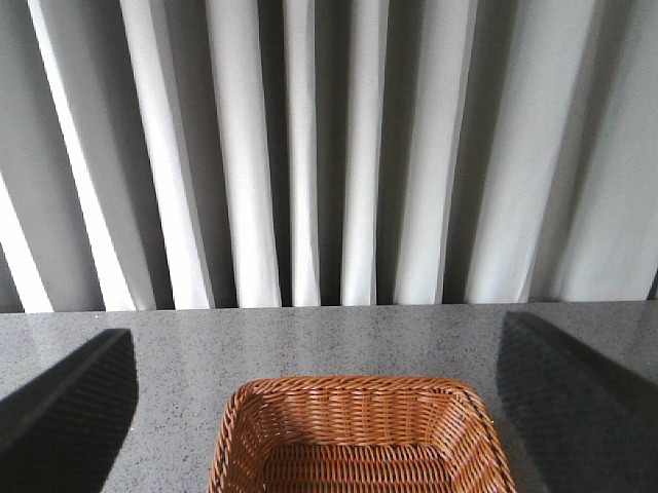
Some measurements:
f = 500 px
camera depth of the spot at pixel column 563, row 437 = 8 centimetres
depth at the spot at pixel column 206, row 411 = 55 centimetres
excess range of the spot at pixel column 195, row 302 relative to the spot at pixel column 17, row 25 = 15 centimetres
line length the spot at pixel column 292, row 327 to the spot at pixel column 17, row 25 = 48 centimetres
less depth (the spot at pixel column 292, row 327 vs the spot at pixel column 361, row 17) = The spot at pixel column 361, row 17
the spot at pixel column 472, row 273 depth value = 73 centimetres
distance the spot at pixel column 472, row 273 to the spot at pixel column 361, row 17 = 39 centimetres
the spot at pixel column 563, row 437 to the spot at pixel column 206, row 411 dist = 53 centimetres
